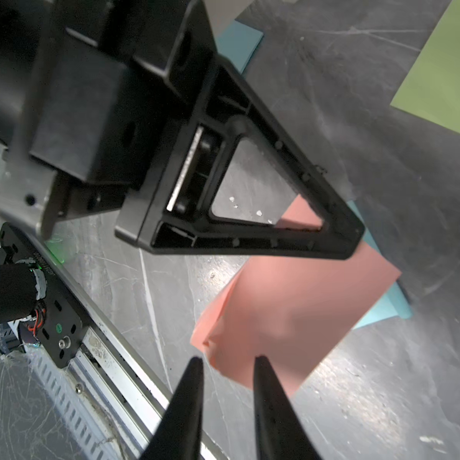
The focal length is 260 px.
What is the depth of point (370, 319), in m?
0.17
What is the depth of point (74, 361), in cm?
29.8
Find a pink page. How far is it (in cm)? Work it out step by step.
Position in the image: (289, 305)
Opposite edges: (226, 376), (331, 260)
Size in pixels = √((331 − 226)² + (376 − 260)²) = 156 px
Actual size ≈ 6.2 cm
Depth = focal length × actual size / size in pixels = 260 × 6.2 / 156 = 10.3 cm
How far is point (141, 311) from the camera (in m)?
0.26
